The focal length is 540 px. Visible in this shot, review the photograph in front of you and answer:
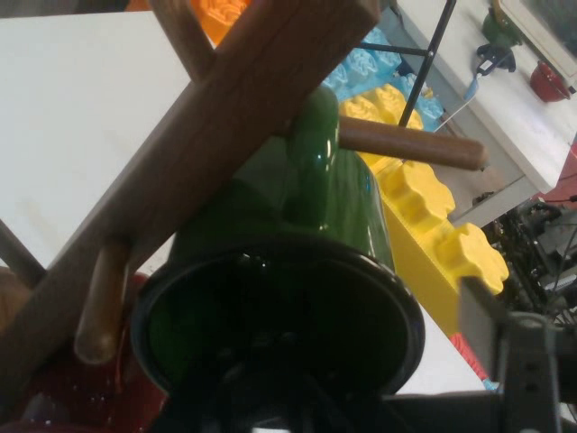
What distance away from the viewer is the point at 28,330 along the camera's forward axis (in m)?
0.227

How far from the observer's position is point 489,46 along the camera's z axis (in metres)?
1.240

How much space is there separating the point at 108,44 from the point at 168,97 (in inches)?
2.85

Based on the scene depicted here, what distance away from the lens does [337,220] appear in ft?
0.527

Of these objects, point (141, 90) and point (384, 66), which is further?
point (384, 66)

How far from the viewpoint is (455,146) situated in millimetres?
161

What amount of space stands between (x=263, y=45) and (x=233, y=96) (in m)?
0.017

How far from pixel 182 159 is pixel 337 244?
5.4cm

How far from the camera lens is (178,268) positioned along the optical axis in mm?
140

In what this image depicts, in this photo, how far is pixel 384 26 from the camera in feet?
3.650

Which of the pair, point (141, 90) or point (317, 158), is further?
point (141, 90)

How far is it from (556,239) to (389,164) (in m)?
0.997

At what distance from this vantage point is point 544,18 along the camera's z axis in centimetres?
179.5

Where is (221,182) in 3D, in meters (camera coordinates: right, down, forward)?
(-0.021, -0.010, 0.171)

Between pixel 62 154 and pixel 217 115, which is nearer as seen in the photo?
pixel 217 115

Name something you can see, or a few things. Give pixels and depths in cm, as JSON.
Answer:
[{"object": "green mug", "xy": [324, 217], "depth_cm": 15.5}, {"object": "peg", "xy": [414, 146], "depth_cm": 16.2}]

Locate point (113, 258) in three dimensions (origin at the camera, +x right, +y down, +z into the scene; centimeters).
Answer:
(-5.6, 1.3, 17.3)

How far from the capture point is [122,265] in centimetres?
17.1
